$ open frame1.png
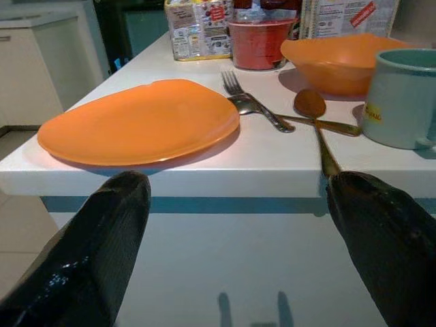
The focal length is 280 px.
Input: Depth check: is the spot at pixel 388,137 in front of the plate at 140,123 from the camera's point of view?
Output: Yes
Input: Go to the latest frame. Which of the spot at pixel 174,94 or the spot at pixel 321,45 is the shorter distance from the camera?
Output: The spot at pixel 174,94
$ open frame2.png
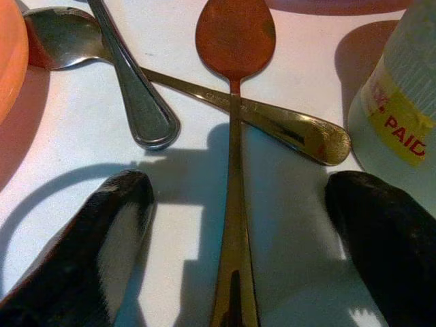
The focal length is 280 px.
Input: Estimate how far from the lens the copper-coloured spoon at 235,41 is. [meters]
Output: 0.132 m
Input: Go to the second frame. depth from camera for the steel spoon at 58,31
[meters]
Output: 0.136 m
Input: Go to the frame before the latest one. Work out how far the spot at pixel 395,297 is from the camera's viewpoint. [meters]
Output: 0.068 m
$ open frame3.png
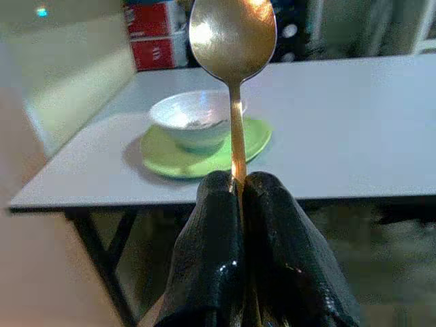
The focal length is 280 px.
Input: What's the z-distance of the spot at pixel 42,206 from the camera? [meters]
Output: 0.357 m
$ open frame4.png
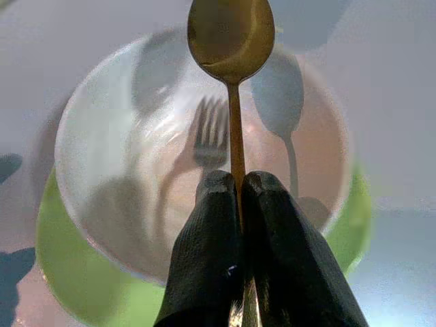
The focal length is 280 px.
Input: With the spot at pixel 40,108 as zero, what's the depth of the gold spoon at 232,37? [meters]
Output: -0.090 m
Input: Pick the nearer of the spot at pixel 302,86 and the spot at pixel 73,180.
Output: The spot at pixel 73,180
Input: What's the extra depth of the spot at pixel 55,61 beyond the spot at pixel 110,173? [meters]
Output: 0.085 m
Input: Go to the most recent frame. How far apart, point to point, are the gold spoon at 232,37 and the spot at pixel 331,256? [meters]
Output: 0.109 m
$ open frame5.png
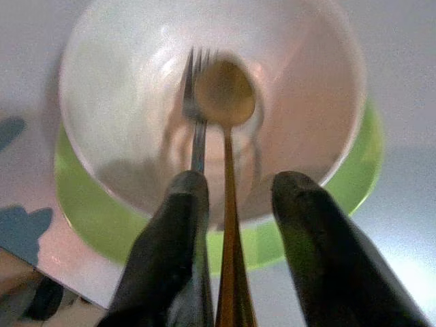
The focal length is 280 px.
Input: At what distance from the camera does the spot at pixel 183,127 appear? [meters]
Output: 0.183 m
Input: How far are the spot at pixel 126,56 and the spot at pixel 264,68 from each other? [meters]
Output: 0.083 m
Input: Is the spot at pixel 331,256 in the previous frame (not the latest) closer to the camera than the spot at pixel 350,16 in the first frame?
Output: Yes
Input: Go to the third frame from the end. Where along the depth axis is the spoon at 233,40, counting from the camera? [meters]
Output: 0.123 m
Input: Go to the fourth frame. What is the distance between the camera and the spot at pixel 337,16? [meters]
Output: 0.269 m
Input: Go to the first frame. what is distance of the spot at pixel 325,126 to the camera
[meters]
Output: 0.307 m
